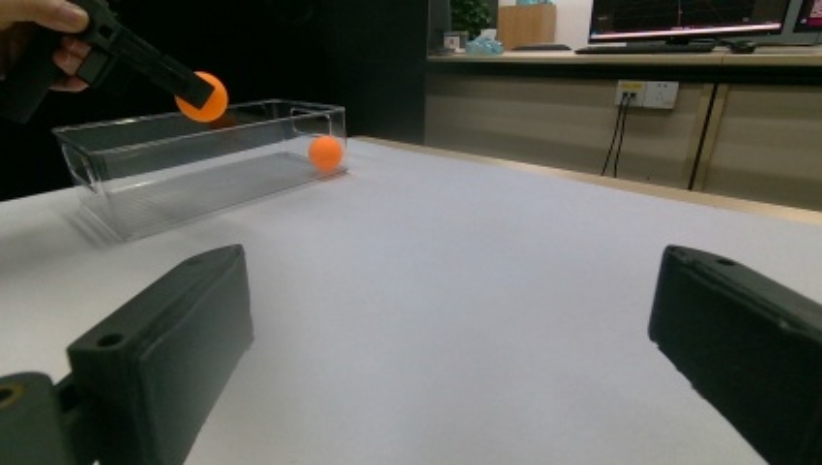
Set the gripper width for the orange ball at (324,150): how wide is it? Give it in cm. The true width of the orange ball at (324,150) is 4.0 centimeters.
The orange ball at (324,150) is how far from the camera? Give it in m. The range from the camera to the orange ball at (324,150) is 0.477 meters.
